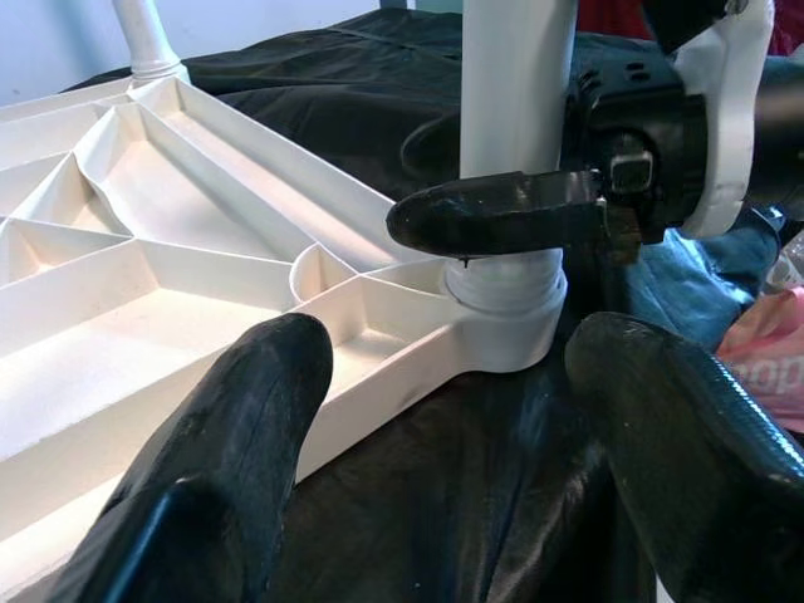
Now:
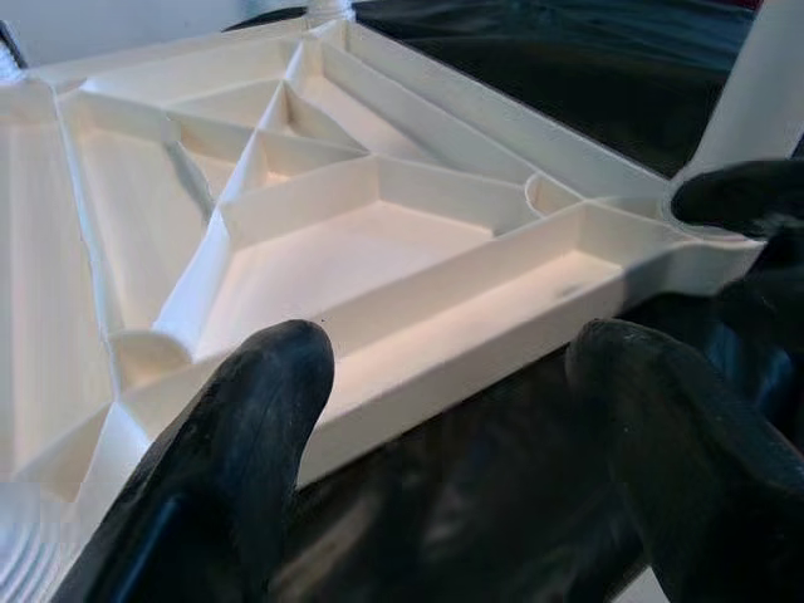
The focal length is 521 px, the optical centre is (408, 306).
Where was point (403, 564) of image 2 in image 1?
out of view
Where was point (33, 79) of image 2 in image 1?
out of view
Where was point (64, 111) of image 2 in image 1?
out of view
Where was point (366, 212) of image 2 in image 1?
[138, 305]
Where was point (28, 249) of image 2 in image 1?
out of view
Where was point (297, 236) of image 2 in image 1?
[46, 346]
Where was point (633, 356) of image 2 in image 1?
on the gripper
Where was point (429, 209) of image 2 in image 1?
[210, 293]
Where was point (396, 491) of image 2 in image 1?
out of view
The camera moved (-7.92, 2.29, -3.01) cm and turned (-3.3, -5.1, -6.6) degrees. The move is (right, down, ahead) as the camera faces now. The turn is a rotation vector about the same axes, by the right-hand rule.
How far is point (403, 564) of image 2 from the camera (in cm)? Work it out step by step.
In image 1: out of view, so can't triangulate
Estimated depth ~ 16.7 cm
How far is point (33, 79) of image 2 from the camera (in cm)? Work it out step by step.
In image 1: out of view, so can't triangulate
Estimated depth ~ 37.5 cm
